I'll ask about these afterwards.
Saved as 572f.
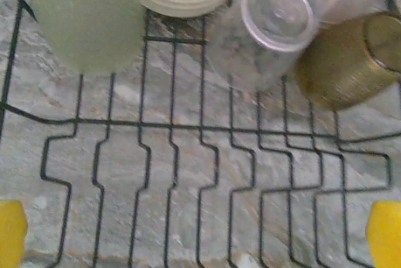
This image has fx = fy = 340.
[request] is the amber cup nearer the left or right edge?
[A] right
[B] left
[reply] [A]
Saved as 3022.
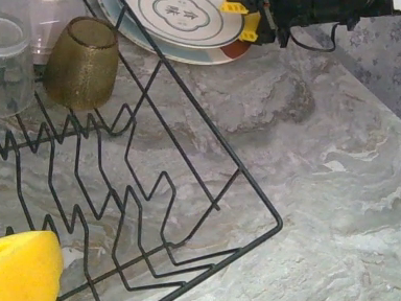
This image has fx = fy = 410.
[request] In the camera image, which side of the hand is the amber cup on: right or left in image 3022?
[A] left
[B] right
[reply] [A]
